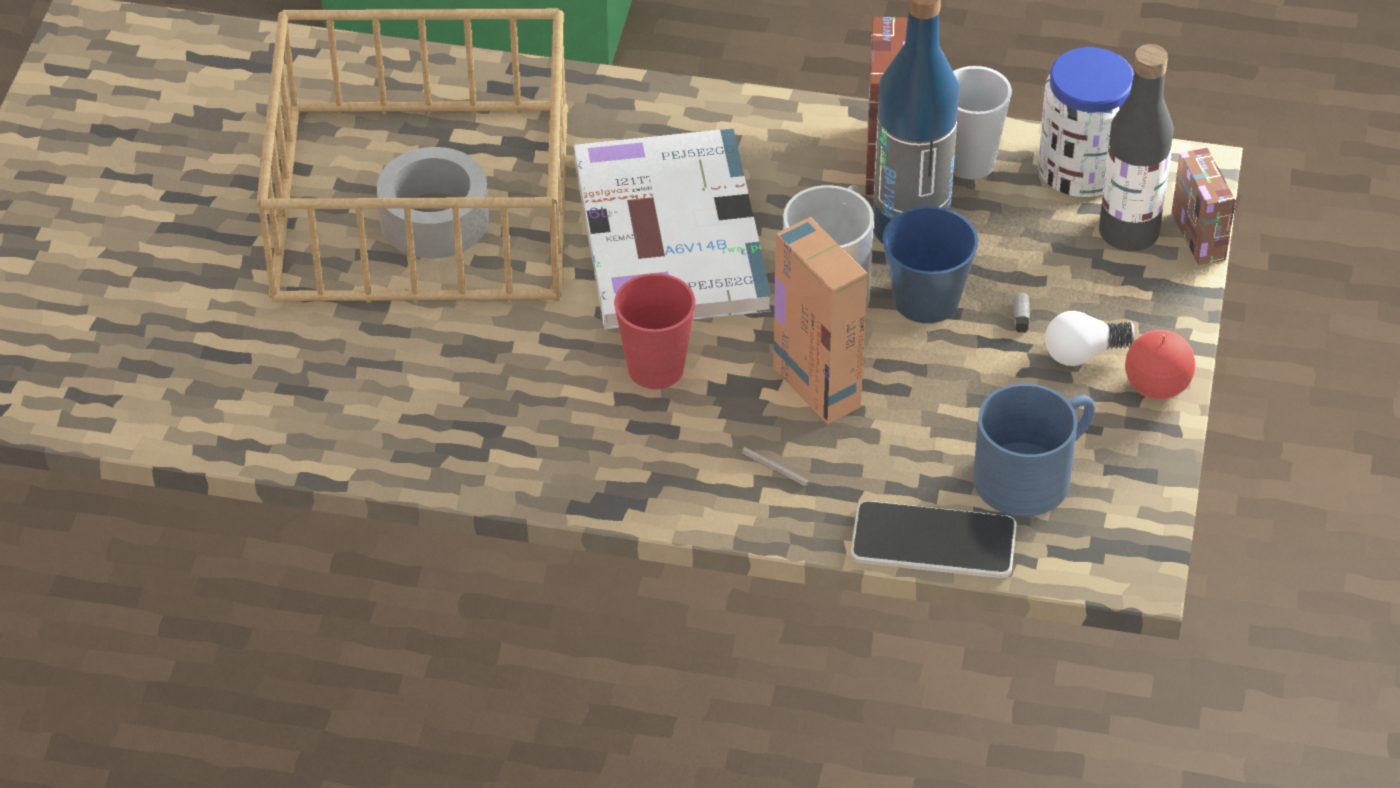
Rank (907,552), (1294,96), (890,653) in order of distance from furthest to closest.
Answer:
(1294,96) > (890,653) > (907,552)

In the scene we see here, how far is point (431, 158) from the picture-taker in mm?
3367

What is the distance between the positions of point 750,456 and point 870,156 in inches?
14.68

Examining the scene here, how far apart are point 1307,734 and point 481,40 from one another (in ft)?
5.022

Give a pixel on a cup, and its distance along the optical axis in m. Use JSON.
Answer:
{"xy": [929, 261], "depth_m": 3.306}

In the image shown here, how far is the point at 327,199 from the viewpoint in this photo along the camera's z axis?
3202 millimetres

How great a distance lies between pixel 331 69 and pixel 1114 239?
2.719ft

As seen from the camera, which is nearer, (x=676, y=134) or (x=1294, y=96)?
(x=676, y=134)

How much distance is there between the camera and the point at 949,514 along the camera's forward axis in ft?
10.193

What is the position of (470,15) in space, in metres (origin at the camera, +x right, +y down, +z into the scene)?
(-0.227, -0.375, 3.380)

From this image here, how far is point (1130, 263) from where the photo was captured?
333.3 cm

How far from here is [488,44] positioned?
4.689 m

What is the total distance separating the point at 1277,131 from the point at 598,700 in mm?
1314

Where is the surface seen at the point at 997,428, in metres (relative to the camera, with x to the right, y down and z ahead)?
(0.274, 0.032, 3.147)

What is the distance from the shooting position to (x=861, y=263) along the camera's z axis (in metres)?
3.229

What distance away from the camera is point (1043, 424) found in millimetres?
3144

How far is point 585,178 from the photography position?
3385mm

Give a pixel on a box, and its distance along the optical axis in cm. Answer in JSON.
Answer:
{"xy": [819, 319], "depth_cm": 310.7}

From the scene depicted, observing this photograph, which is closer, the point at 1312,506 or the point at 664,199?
the point at 664,199
